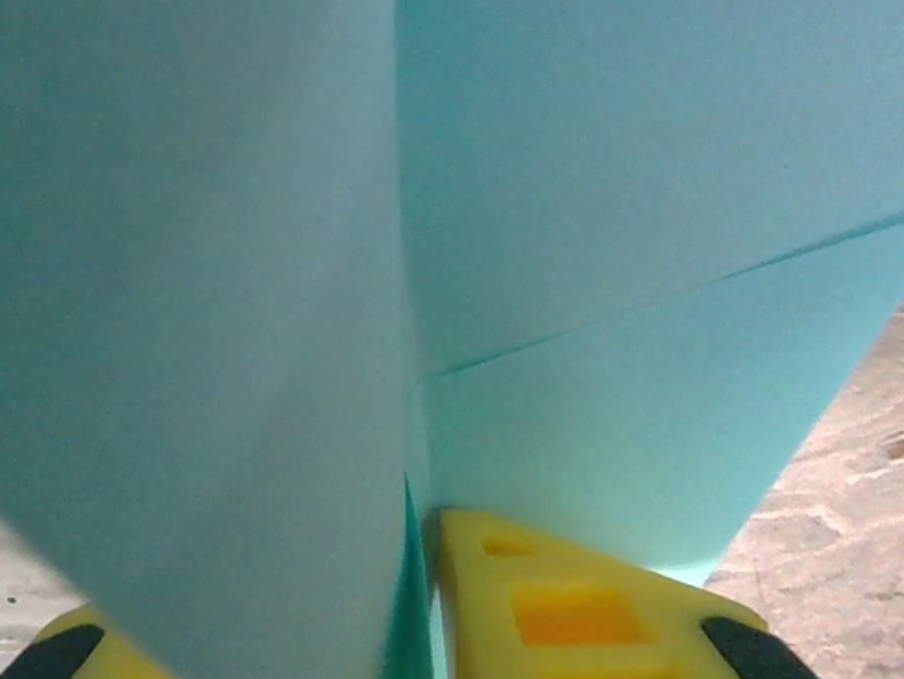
offset fingertips→the folded light-blue paper at (616, 108), gripper frame, all three axes Right 2.2 centimeters, up 5.6 centimeters, forward 0.4 centimeters
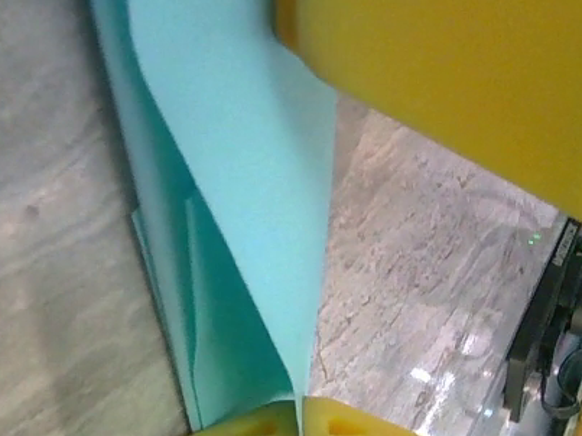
offset fingertips→the paper at (231, 116), gripper frame, all three axes Left 0.8 centimeters, up 5.4 centimeters, back 0.3 centimeters
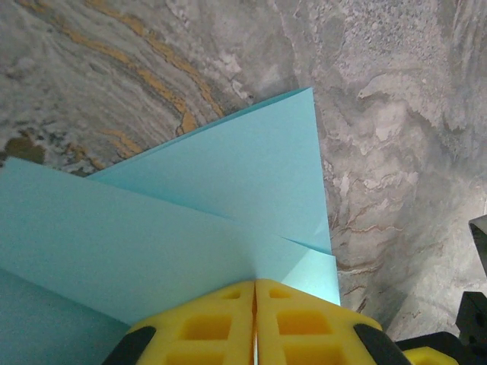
offset fingertips→the plane at (190, 205), gripper frame, all three axes Left 1.5 centimeters, up 3.6 centimeters, back 0.7 centimeters
